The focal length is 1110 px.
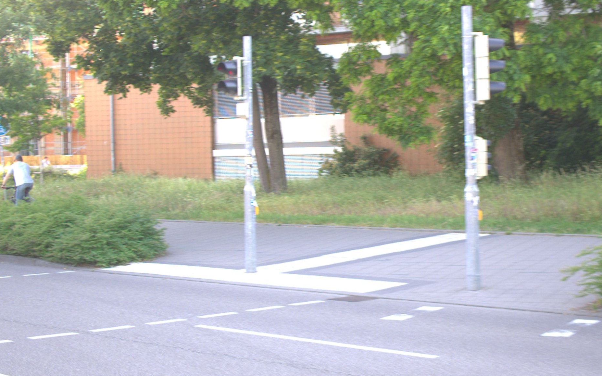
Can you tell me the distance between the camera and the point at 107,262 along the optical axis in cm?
1851

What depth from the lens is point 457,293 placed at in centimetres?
1377

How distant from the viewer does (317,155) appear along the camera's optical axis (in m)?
41.1

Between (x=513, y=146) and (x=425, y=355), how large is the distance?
60.9 ft

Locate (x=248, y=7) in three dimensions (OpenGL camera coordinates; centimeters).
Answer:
(-104, 357, -2208)

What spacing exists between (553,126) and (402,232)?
49.9 ft

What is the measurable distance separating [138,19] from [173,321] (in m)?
15.5

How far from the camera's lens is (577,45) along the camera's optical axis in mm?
22995

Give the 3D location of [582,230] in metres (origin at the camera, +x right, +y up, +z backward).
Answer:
(4.97, -0.74, -19.64)

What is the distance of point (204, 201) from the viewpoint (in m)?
28.9

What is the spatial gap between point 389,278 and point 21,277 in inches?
229

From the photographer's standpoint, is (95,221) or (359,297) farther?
(95,221)

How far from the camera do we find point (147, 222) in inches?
774

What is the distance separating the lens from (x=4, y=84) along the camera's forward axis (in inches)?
874

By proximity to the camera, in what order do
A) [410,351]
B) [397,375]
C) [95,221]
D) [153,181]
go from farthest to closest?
1. [153,181]
2. [95,221]
3. [410,351]
4. [397,375]

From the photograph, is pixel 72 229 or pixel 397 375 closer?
pixel 397 375

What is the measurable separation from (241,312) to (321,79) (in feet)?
38.1

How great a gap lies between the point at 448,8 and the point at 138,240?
24.7 feet

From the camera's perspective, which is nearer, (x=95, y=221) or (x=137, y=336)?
(x=137, y=336)

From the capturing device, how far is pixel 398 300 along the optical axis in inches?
528

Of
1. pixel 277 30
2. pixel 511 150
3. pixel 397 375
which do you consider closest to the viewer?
pixel 397 375

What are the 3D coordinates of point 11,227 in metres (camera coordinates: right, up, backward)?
(-5.37, -0.73, -20.66)

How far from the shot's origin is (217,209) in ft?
92.0
